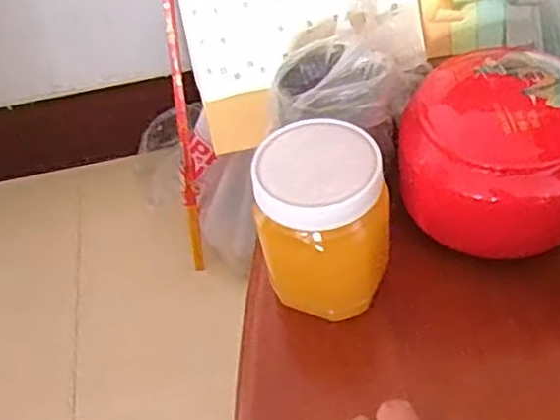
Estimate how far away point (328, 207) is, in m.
0.36
